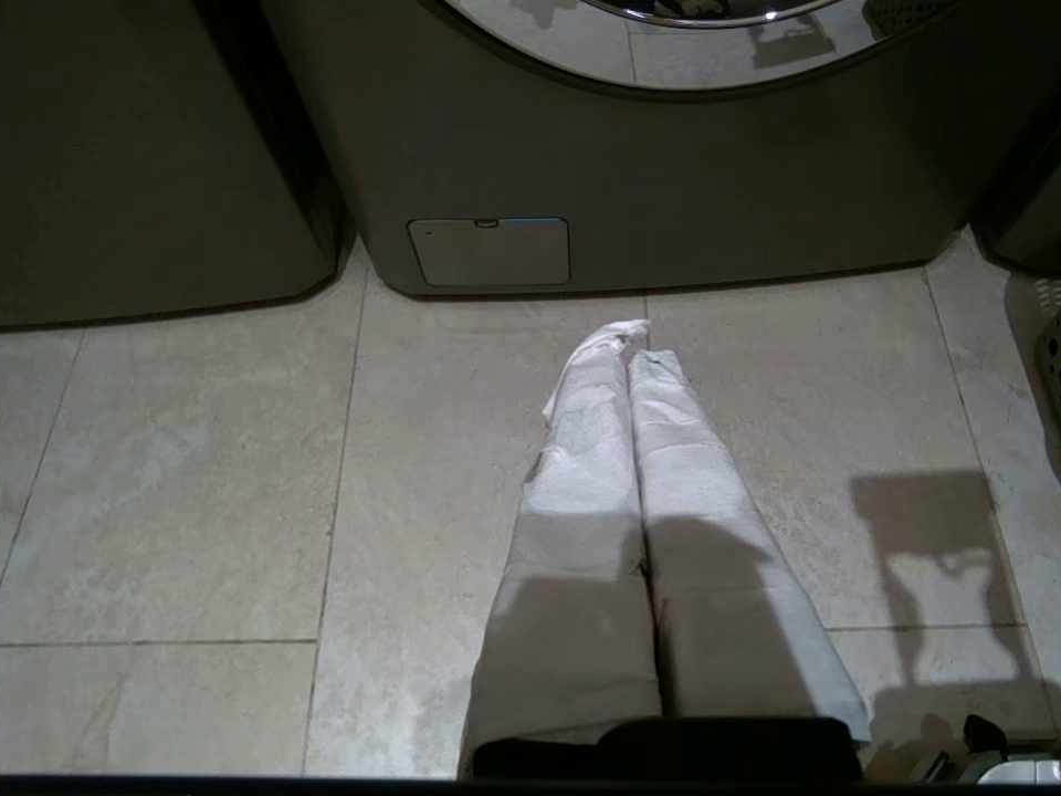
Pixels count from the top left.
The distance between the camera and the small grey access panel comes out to 75.4 centimeters.
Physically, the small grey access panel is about 16.1 centimeters in length.
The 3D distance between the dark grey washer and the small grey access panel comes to 19.4 centimeters.
